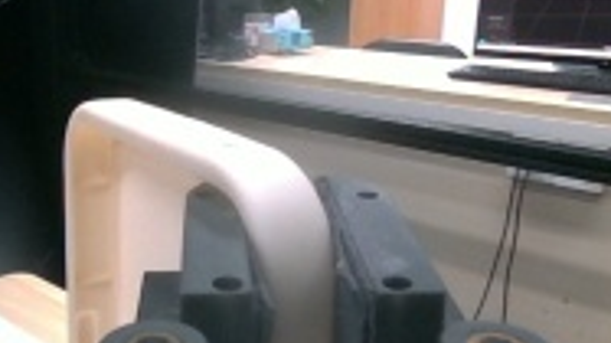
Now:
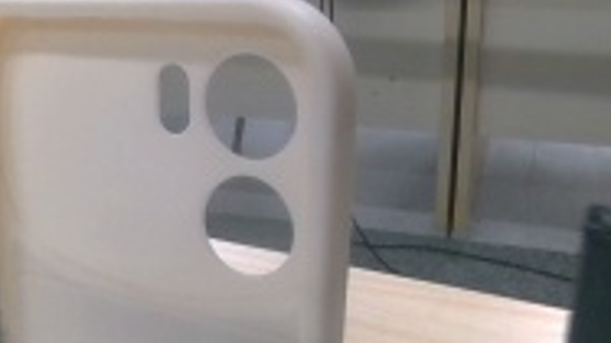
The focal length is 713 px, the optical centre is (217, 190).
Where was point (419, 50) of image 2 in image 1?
[598, 280]
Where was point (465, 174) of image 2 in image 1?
out of view
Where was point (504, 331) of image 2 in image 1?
out of view
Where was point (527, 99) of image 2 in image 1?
out of view
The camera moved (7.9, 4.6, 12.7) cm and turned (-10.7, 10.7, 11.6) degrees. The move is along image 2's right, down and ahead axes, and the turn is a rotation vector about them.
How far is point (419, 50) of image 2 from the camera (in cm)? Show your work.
In image 1: (598, 280)
Lens distortion: small
Corrected for the turn = (598, 280) rotated by (10.7, -10.7, -11.6) degrees = (438, 85)
Shift in y = 85 - 50 = 35 px
Pixels from centre = 85 - 190 = -105 px
Depth = (focal length · move down - pixels from centre · move ahead) / shift = (713 · 4.6 - (-105) · 12.7) / 35 = (3279.8 - (-1333.5)) / 35 = 4613.3 / 35 = 131.8 cm
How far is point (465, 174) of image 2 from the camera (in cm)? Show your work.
In image 1: out of view, so can't triangulate
Depth by eye ≈ 138.8 cm
